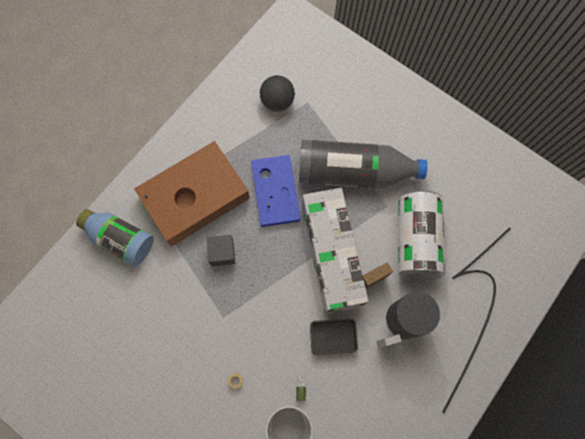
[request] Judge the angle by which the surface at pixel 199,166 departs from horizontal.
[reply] 0°
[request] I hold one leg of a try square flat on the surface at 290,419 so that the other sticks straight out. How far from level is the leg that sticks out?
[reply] 90°
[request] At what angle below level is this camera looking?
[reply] 74°
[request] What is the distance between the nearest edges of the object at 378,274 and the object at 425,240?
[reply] 1.2cm
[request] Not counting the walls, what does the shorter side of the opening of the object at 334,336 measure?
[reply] 4.3cm
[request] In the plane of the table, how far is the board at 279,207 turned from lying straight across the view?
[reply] 81°
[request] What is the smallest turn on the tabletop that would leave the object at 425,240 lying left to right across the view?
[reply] 87°
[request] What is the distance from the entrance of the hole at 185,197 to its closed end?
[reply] 2.4cm
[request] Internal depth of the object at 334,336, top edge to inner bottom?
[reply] 1.5cm
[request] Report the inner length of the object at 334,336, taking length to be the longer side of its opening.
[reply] 6.1cm
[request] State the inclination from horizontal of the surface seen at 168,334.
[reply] 0°
